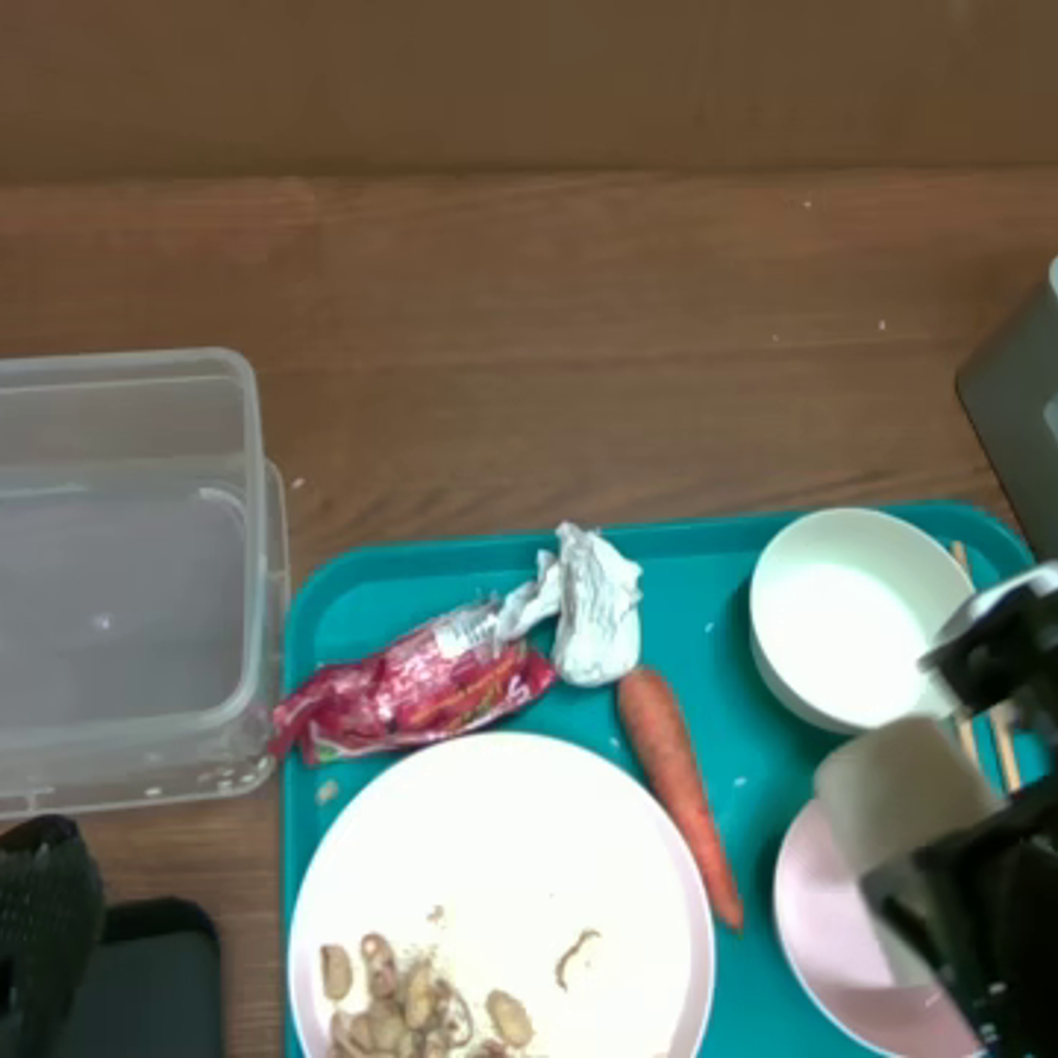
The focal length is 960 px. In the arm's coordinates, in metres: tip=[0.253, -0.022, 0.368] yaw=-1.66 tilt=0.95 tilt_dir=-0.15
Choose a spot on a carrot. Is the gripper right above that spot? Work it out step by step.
Carrot: at (645, 695)
Spot straight below the gripper: (476, 1003)
Gap right in the picture ≈ 0.076 m
Gap up in the picture ≈ 0.137 m
Picture right, in the arm's axes = (cos(yaw), sin(yaw)) = (cos(-1.66), sin(-1.66)) = (-0.089, -0.996)
Picture up, in the arm's axes = (-sin(yaw), cos(yaw)) = (0.996, -0.089)
Move = gap right · picture right + gap up · picture up = 0.076 · (-0.089, -0.996) + 0.137 · (0.996, -0.089) = (0.130, -0.088) m
Goal = tip + move = (0.253, -0.022) + (0.130, -0.088) = (0.383, -0.110) m
Length of the move = √(0.130² + (-0.088)²) = 0.157 m
Lined up (within 0.02 m)? 0.157 ≥ 0.02, so no
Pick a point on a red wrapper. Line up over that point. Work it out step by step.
Red wrapper: at (395, 700)
Spot straight below the gripper: (476, 1003)
Gap right in the picture ≈ -0.045 m
Gap up in the picture ≈ 0.132 m
Picture right, in the arm's axes = (cos(yaw), sin(yaw)) = (cos(-1.66), sin(-1.66)) = (-0.089, -0.996)
Picture up, in the arm's axes = (-sin(yaw), cos(yaw)) = (0.996, -0.089)
Move = gap right · picture right + gap up · picture up = -0.045 · (-0.089, -0.996) + 0.132 · (0.996, -0.089) = (0.135, 0.033) m
Goal = tip + move = (0.253, -0.022) + (0.135, 0.033) = (0.388, 0.011) m
Length of the move = √(0.135² + 0.033²) = 0.139 m
Already lined up (within 0.02 m)? 0.139 ≥ 0.02, so no
